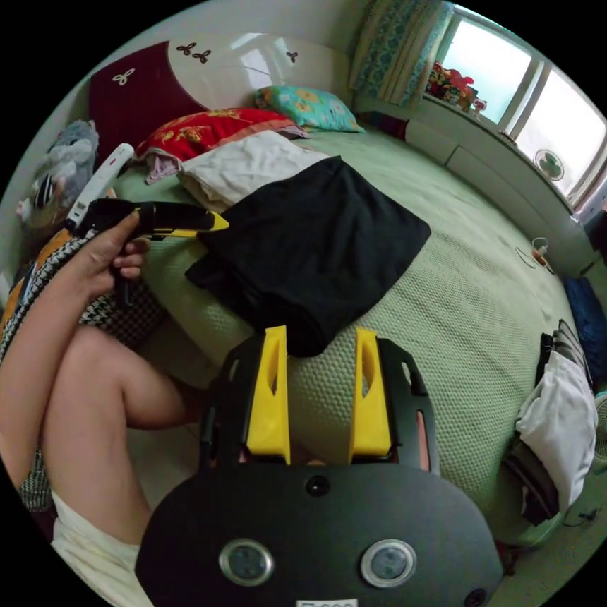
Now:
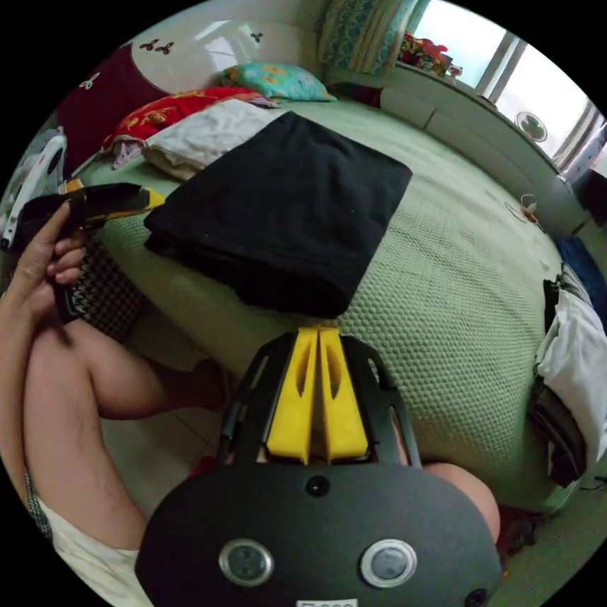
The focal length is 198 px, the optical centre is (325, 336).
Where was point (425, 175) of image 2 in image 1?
[442, 231]
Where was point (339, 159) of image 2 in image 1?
[363, 213]
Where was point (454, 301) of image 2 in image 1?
[448, 365]
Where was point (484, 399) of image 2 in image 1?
[462, 449]
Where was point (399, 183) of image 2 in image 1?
[416, 242]
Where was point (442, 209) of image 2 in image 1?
[452, 269]
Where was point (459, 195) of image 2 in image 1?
[470, 249]
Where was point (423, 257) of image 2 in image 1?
[427, 324]
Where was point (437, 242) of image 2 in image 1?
[442, 307]
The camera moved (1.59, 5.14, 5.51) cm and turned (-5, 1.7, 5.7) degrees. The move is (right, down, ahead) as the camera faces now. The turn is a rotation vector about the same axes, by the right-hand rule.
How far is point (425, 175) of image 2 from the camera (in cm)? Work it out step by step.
In image 1: (442, 231)
Lens distortion: too large to triangulate
Depth by eye ≈ 37.2 cm
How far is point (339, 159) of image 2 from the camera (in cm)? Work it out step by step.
In image 1: (363, 213)
Lens distortion: too large to triangulate
Depth by eye ≈ 29.0 cm
